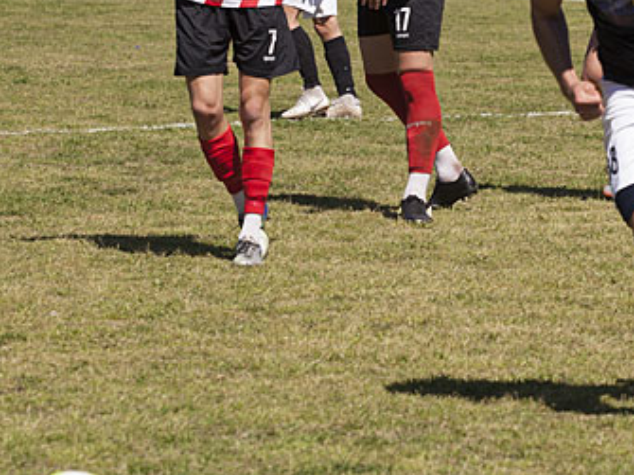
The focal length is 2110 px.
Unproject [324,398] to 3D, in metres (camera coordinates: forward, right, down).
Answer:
(6.85, 0.02, 0.52)

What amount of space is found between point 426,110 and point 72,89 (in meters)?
6.22

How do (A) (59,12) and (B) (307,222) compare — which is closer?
(B) (307,222)

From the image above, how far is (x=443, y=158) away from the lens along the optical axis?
35.1 ft

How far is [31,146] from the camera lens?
43.0 feet

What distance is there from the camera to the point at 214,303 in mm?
8436

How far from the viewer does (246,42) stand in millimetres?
9367

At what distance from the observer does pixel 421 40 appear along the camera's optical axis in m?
10.5

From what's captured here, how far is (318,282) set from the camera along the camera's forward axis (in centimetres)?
883

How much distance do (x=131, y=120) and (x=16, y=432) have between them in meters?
8.10

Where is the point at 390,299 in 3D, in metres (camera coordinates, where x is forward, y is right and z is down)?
(8.47, 0.30, 0.25)

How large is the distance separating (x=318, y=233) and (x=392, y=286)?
134cm

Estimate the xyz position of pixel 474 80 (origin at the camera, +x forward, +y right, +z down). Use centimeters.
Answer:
(1683, 126, -126)

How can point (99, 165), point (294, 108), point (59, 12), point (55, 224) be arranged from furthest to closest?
point (59, 12), point (294, 108), point (99, 165), point (55, 224)

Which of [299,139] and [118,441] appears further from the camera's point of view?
[299,139]

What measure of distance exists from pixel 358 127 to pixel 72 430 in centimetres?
773

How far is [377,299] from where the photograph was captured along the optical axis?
847 cm

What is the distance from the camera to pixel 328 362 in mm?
7365

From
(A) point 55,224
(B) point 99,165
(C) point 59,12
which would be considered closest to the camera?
(A) point 55,224

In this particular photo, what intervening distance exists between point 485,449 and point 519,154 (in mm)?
6606

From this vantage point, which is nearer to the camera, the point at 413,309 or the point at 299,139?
the point at 413,309

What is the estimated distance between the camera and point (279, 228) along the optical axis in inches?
401

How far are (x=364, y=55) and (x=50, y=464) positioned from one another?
16.7 ft
